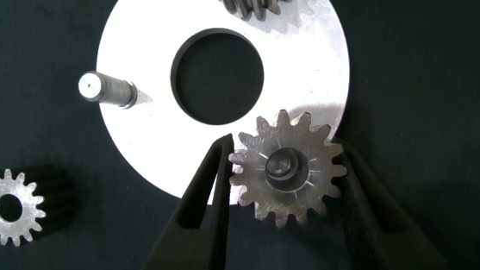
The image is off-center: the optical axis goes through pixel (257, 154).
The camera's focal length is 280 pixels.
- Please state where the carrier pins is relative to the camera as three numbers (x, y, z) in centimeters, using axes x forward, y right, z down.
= (12.8, -7.1, -3.0)
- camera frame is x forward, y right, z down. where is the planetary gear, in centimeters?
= (10.0, 1.0, 0.5)
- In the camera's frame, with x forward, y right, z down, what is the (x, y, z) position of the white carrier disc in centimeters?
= (15.5, -6.7, -0.4)
